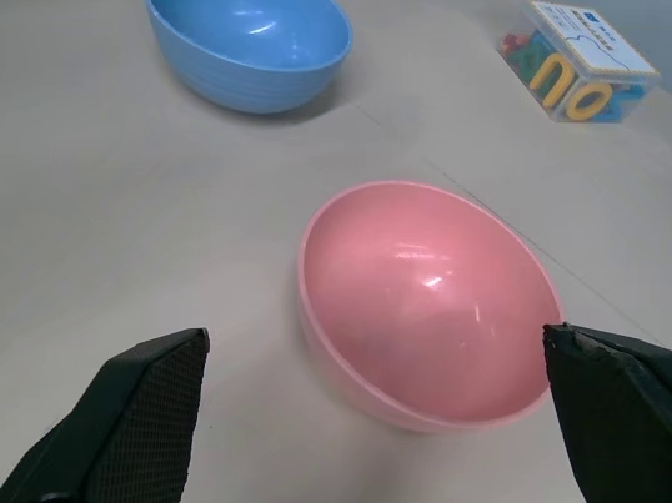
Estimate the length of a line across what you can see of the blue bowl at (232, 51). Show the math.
Physical size ≈ 12.1 cm
Edge pixels: (163, 51), (347, 51)
Size in pixels = 347 − 163 = 184 px
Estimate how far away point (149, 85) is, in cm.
33.3
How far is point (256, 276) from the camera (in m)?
0.266
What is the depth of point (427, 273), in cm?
28.9
